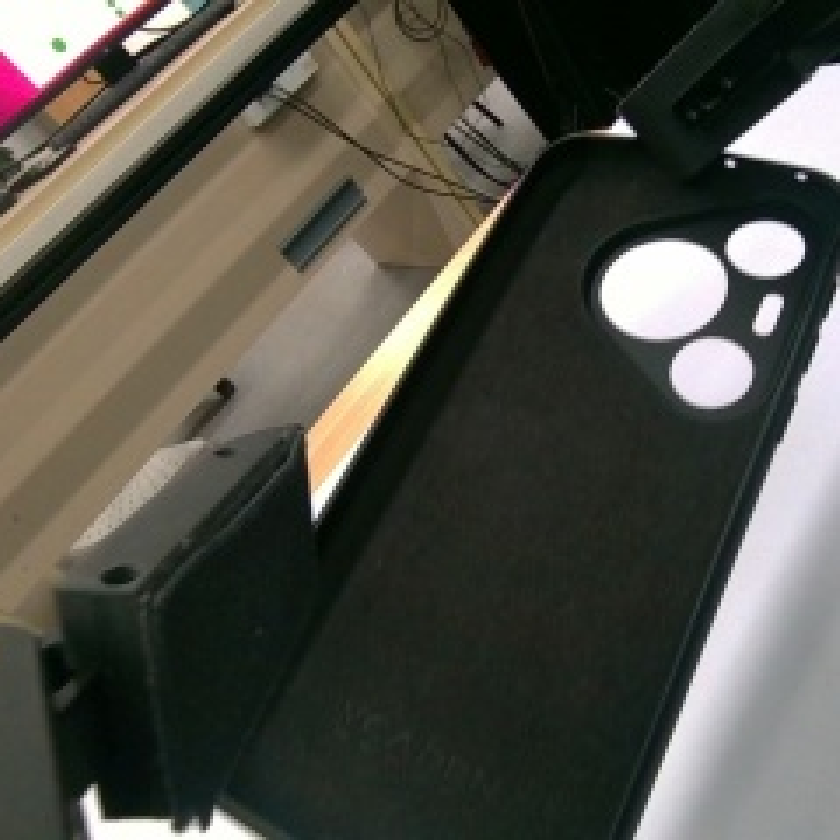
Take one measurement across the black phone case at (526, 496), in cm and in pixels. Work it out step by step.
Real span ≈ 7.8 cm
Edges: (370, 438), (727, 572)
Span in the image = √((727 - 370)² + (572 - 438)²) = 381 px
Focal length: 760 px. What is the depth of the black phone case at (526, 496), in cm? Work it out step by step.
Depth = focal length × real span / span in the image = 760 × 7.8 / 381 = 15.6 cm
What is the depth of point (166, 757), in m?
0.067
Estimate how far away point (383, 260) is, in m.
2.172
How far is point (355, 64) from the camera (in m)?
1.485
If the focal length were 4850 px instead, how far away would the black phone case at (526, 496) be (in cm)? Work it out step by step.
Depth = focal length × real span / span in the image = 4850 × 7.8 / 381 = 99.3 cm
